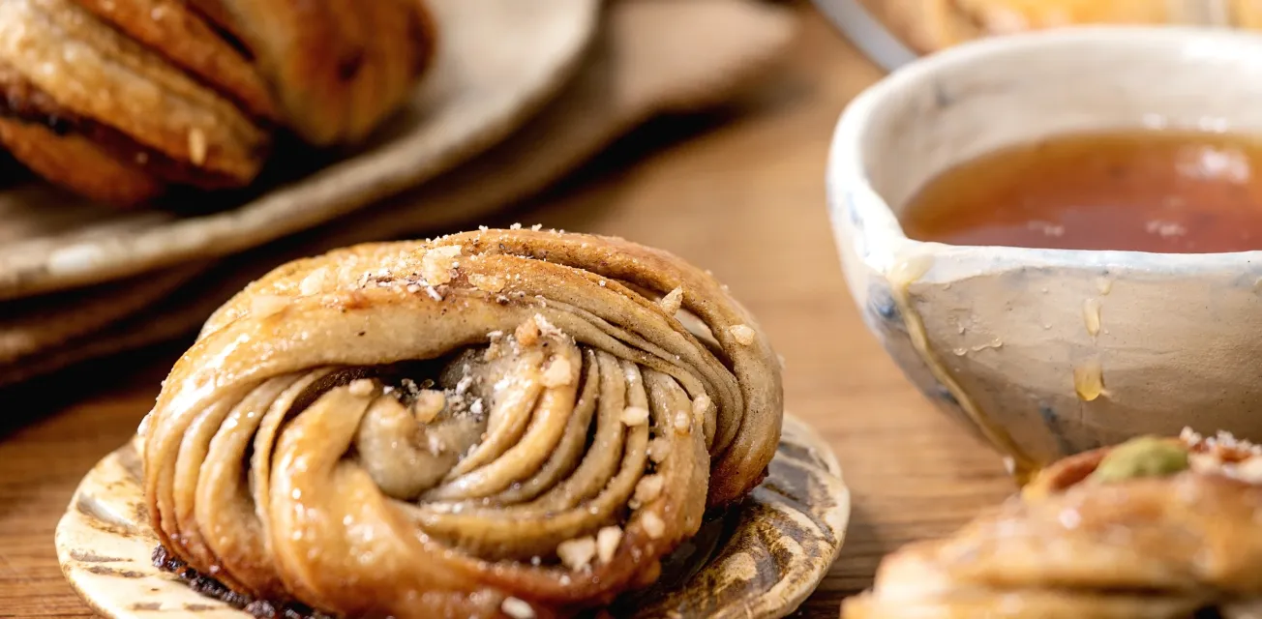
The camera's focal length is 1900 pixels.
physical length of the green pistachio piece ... 1.4 centimeters
